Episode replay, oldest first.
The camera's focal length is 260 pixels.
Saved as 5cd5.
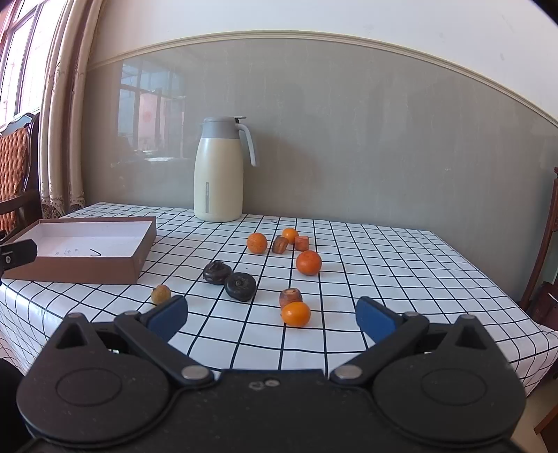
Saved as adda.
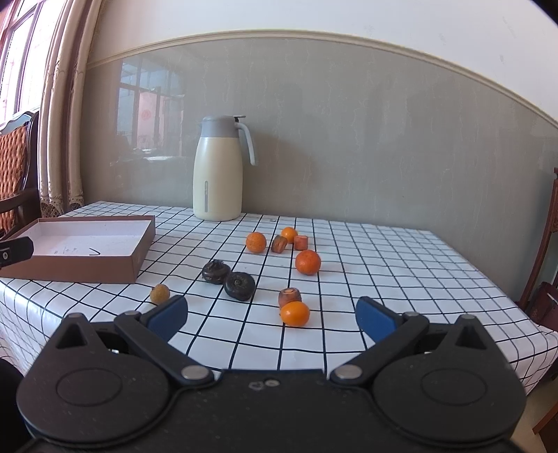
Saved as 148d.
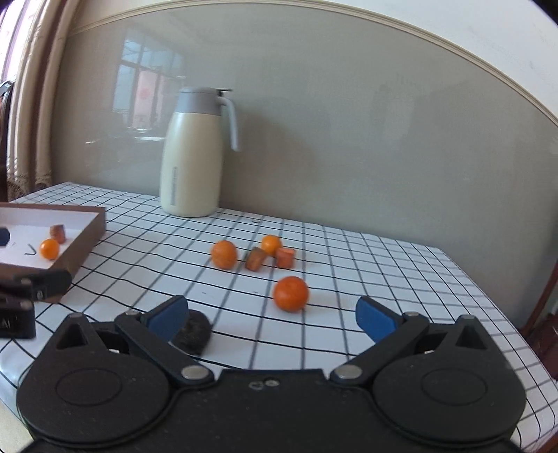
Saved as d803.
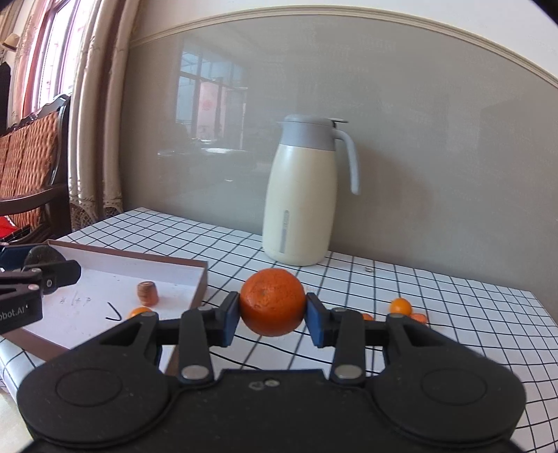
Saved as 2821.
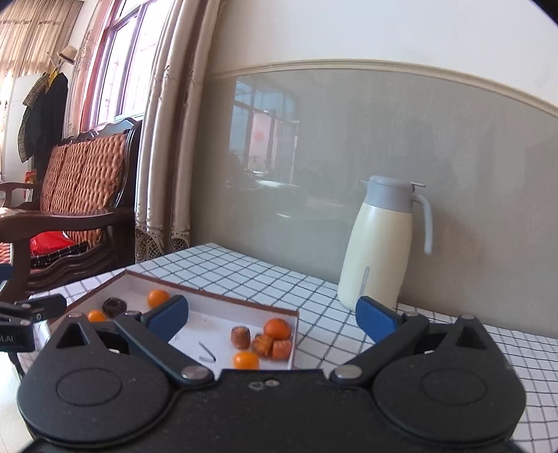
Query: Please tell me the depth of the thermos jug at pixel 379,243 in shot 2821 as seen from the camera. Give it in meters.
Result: 0.46 m.
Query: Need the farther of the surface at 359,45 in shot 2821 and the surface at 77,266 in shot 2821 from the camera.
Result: The surface at 77,266 in shot 2821.
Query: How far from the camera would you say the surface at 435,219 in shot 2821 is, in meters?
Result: 0.51 m.
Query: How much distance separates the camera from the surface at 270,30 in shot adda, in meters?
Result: 0.61 m.
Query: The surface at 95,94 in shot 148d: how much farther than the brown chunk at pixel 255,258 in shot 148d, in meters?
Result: 0.20 m.
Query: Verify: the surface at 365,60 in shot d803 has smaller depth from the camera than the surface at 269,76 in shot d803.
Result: Yes.
